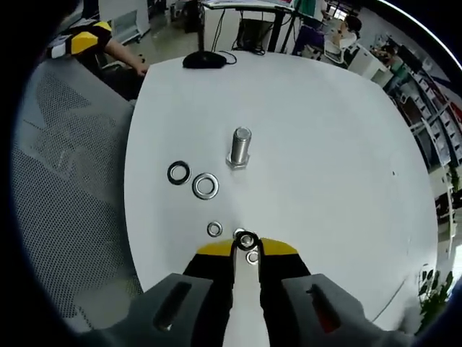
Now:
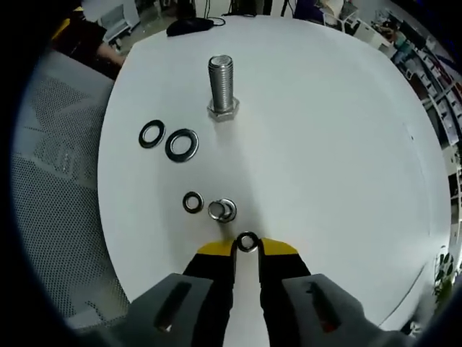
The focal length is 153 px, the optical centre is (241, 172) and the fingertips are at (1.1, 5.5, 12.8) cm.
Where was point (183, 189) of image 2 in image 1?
[207, 220]
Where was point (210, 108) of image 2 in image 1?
[228, 159]
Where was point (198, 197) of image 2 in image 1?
[218, 226]
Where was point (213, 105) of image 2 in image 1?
[230, 158]
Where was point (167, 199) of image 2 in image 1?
[194, 227]
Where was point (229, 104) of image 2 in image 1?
[243, 159]
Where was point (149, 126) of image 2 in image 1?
[175, 166]
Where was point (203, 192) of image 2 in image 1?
[222, 222]
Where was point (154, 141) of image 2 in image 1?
[181, 179]
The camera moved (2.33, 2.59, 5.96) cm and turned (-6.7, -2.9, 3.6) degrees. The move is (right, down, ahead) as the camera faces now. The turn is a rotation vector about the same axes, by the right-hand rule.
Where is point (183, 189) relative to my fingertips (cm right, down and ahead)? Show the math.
Match in image 1: (207, 220)
Lens distortion: small
Corrected for the turn = (207, 220) rotated by (6.7, 2.9, -3.6) degrees = (218, 202)
Shift in x = 218 - 183 = 35 px
Pixels from centre = 218 - 241 = -23 px
Depth = (focal length * move right - pixels from centre * move ahead) / shift = (153 * 2.33 - (-23) * 5.96) / 35 = (356.49 - (-137.08)) / 35 = 493.57 / 35 = 14.1 cm
Right of the camera ≈ -5.6 cm
Down from the camera ≈ 1.6 cm
Offset = (right, down, depth) - fingertips = (-5.6, 1.6, 14.1) - (1.1, 5.5, 12.8) = (-6.7, -3.9, 1.3) cm
Would the fingertips close on that exact spot? no
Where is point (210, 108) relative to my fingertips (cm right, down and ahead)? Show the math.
Match in image 1: (228, 159)
Lens distortion: too large to triangulate
Depth ≈ 15.0 cm
Right of the camera ≈ -3.3 cm
Down from the camera ≈ -6.8 cm
Offset = (right, down, depth) - fingertips = (-3.3, -6.8, 15.0) - (1.1, 5.5, 12.8) = (-4.4, -12.3, 2.2) cm
Would the fingertips close on that exact spot? no
